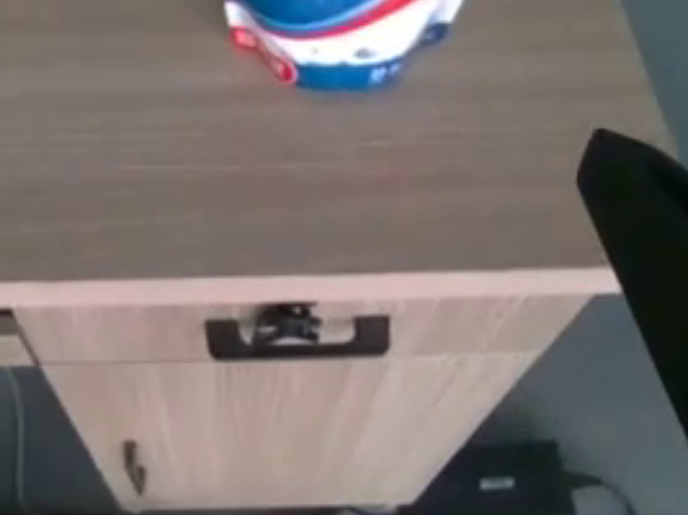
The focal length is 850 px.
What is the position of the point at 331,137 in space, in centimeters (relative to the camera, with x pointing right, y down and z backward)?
(-0.8, -6.5, -45.8)

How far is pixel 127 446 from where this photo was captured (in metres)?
0.723

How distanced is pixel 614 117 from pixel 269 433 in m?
0.379

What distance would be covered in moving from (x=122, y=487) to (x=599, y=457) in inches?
25.63

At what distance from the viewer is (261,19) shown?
43.5cm

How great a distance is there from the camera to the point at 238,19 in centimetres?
45.5

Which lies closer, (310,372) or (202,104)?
(202,104)

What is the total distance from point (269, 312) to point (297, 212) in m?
0.071

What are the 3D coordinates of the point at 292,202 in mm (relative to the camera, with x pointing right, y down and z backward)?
(-27, -29, -437)

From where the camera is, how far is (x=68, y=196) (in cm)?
41.7

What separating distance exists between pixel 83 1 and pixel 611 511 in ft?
3.174

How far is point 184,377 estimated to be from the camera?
584 millimetres

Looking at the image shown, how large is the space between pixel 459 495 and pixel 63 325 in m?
0.761

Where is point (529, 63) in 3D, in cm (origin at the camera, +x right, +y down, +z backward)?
(10.3, -11.2, -50.2)

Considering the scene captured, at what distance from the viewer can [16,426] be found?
0.999m

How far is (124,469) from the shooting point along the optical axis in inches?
30.33

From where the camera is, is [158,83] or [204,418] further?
[204,418]

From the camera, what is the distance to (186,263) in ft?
1.351

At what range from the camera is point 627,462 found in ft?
3.946

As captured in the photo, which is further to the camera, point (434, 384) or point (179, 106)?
point (434, 384)

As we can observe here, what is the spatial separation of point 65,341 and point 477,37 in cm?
30.6
